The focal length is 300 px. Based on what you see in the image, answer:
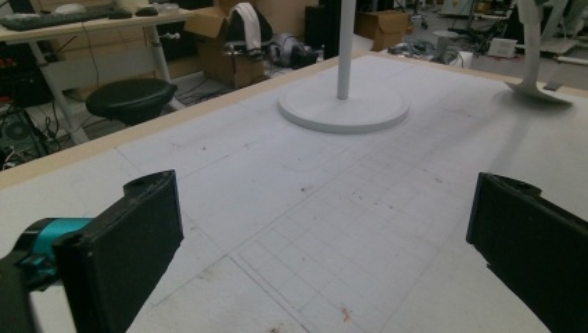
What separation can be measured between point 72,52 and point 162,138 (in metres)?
1.846

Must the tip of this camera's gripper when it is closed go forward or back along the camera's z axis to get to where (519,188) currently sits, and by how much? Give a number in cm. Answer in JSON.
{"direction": "back", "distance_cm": 3.8}

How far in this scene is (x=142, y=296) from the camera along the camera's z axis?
0.068m

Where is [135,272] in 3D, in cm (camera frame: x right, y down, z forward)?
(-3.5, 2.3, 6.5)

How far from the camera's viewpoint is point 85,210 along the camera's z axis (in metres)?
0.304

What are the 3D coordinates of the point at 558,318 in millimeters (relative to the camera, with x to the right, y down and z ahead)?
(55, 31, 62)

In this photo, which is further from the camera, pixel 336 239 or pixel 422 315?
pixel 336 239

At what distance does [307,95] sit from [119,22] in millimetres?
1287

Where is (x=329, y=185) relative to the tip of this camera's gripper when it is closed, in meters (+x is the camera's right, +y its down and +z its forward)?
(0.029, 0.013, 0.215)

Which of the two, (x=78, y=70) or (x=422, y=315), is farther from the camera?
(x=78, y=70)

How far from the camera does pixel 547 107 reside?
49.1 centimetres

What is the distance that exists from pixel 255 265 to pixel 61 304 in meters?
0.142

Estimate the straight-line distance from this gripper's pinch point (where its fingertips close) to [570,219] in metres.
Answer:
0.070

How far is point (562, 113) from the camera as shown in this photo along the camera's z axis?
0.473 metres

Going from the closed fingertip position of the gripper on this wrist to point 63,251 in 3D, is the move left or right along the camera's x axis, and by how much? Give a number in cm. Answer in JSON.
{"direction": "left", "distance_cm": 4.9}

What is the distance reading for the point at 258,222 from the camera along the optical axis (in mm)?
284

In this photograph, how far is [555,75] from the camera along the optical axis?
2.627 meters

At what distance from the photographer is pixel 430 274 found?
232mm

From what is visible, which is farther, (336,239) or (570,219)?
(336,239)

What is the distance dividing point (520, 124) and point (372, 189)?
0.965ft

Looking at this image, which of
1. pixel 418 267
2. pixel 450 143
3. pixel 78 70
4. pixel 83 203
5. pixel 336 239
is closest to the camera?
pixel 418 267

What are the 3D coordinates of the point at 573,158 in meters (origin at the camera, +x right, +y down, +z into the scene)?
(0.340, -0.010, 0.364)

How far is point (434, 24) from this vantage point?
3.736m

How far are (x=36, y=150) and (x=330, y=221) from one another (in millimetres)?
1637

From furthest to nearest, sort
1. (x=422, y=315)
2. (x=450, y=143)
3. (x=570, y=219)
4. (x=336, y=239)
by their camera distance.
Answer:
(x=450, y=143)
(x=336, y=239)
(x=422, y=315)
(x=570, y=219)

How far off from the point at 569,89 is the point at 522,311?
1.821ft

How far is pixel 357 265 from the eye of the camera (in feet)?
0.789
